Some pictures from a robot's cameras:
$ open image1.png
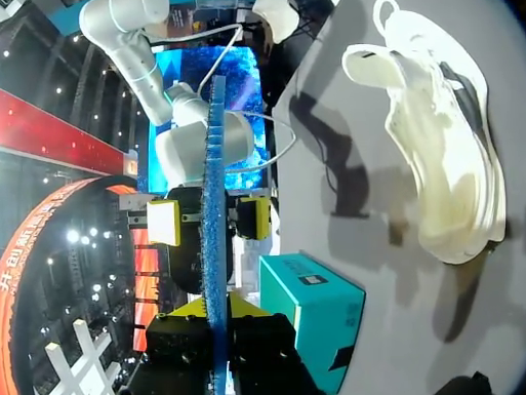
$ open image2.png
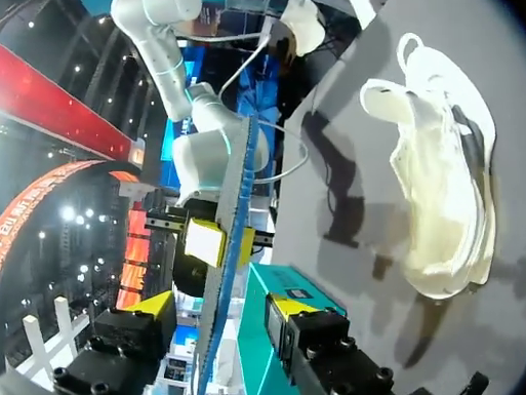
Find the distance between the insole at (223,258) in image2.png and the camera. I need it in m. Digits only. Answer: 0.11
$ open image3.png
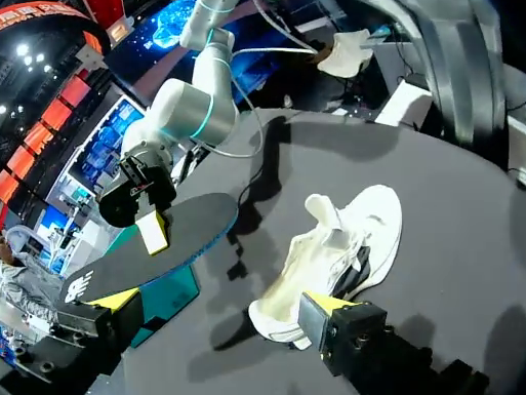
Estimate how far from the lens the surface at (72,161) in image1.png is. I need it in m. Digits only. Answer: 2.93
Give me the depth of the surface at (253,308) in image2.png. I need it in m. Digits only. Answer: 0.68
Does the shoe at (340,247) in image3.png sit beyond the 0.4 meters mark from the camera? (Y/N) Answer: N.
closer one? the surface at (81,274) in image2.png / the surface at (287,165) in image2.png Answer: surface at (287,165) in image2.png
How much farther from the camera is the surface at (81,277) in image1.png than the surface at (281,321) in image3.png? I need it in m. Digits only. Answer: 3.02
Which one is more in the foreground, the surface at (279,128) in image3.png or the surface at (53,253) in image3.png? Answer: surface at (279,128) in image3.png
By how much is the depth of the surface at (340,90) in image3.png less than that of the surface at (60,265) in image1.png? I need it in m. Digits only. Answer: 0.51
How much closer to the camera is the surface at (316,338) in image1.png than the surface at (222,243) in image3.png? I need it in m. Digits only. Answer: 0.21
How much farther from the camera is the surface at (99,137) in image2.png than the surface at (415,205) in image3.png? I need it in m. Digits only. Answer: 3.21
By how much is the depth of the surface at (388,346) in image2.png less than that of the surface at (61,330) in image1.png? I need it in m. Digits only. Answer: 1.94
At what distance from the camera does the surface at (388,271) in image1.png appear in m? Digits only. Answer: 0.30
